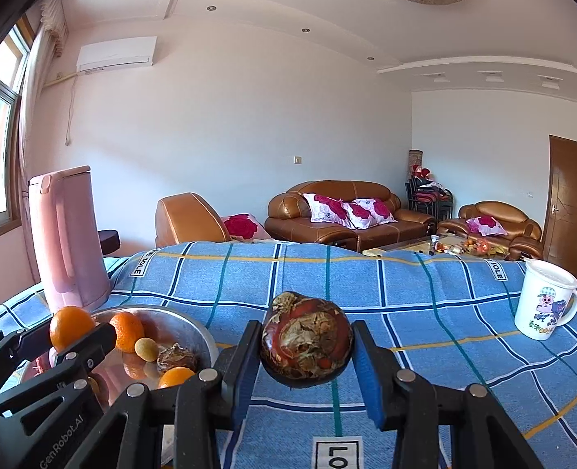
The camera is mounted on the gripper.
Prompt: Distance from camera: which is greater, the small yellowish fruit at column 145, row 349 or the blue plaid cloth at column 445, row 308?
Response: the blue plaid cloth

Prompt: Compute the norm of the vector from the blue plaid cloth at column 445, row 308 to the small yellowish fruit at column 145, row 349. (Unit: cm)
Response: about 38.5 cm

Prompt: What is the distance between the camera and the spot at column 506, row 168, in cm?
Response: about 267.1 cm

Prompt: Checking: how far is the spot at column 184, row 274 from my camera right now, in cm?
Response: about 36.3 cm

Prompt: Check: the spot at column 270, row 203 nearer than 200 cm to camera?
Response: no

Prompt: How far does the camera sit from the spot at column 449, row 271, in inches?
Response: about 13.1 in

